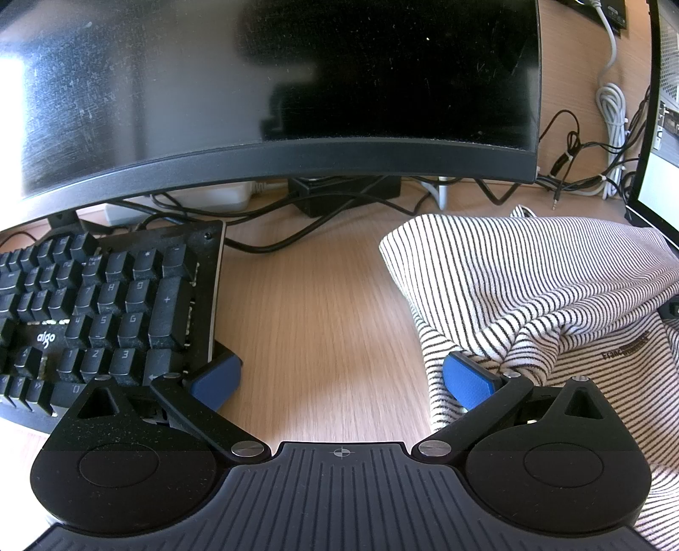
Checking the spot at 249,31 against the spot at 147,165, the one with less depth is the spot at 249,31.
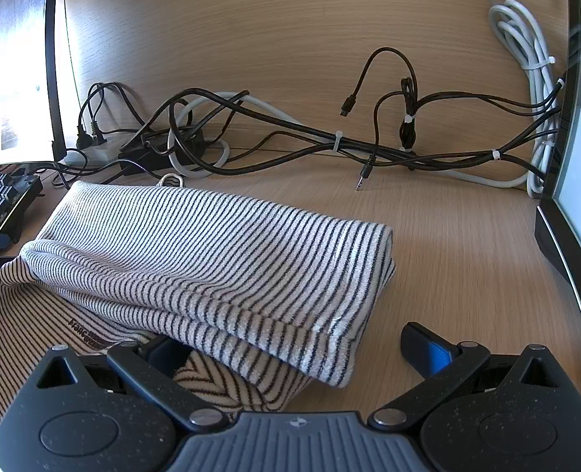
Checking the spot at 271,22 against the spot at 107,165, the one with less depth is the spot at 271,22.
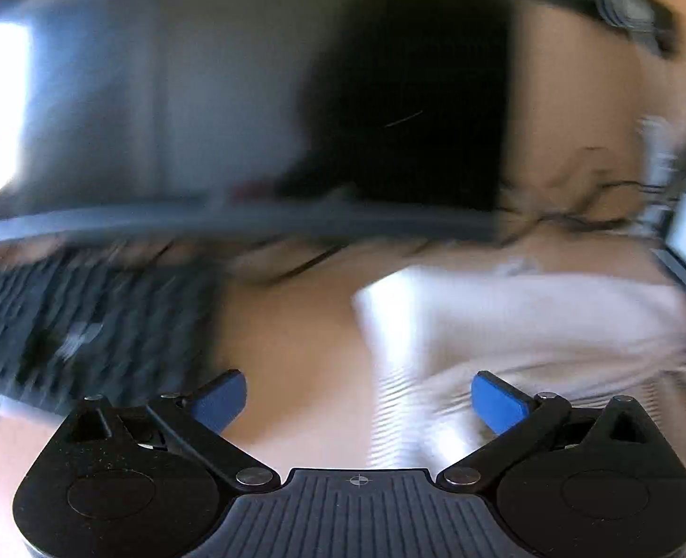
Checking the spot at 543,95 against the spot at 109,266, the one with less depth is the spot at 109,266.
